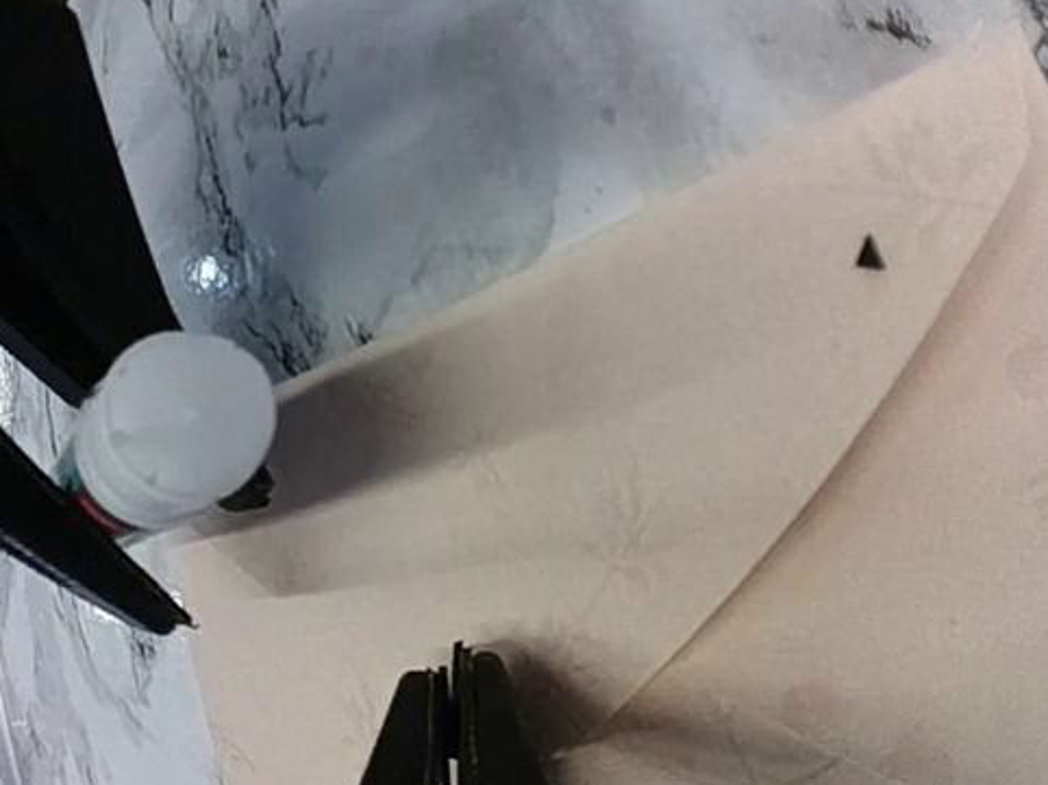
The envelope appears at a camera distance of 2.9 inches.
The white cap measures 0.7 inches across.
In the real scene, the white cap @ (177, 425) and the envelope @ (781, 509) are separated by 2.5 inches, point to point.
